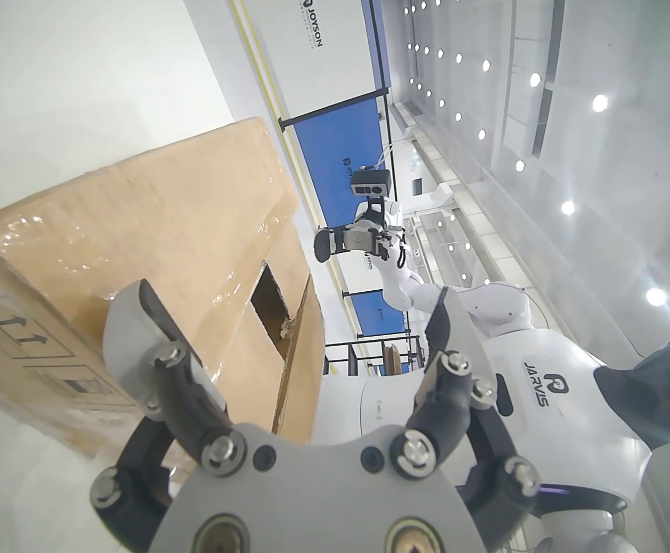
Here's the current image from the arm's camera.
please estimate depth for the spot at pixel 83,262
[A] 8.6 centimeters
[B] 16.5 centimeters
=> [A]
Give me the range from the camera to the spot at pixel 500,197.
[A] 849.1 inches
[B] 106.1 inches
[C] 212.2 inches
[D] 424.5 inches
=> [C]
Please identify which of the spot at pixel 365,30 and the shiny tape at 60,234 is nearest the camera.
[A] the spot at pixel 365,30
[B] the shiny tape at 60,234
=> [B]
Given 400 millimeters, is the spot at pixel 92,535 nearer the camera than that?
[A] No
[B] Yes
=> [B]
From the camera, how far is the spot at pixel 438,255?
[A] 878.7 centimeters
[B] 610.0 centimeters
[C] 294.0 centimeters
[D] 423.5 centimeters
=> [B]
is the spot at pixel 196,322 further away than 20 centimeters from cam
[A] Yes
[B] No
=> [B]
